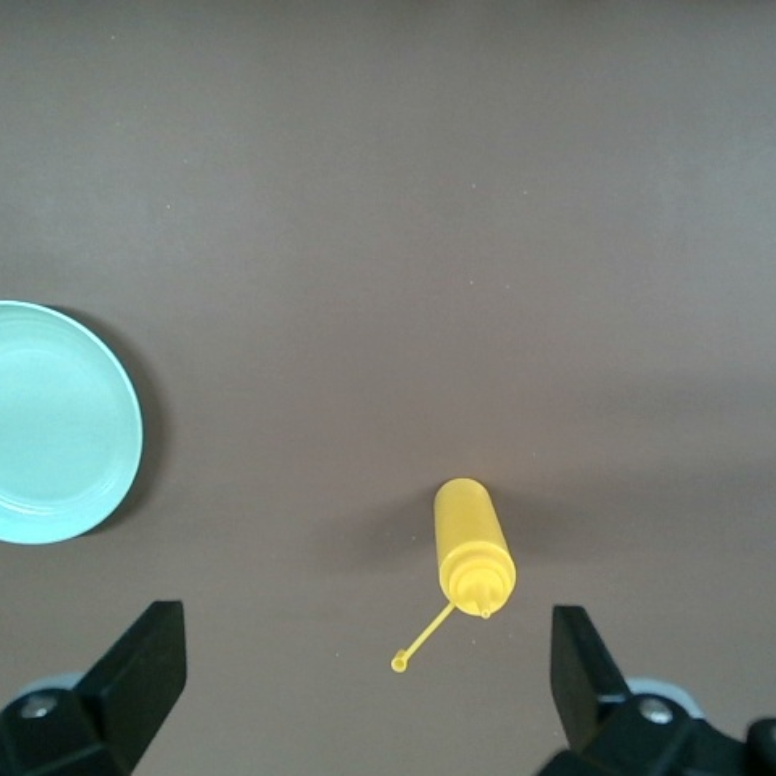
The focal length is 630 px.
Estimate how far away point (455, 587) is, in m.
0.383
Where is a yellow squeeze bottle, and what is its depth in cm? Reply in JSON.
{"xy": [477, 566], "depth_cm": 38.3}
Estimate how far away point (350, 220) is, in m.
0.485
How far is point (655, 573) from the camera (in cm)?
53.3
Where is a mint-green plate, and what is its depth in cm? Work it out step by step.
Position in the image: (16, 413)
Opposite edges: (17, 303), (17, 542)
Size in pixels = 542 − 303 = 239 px
Physical size ≈ 19.7 cm
Depth = focal length × physical size / size in pixels = 630 × 19.7 / 239 = 51.9 cm
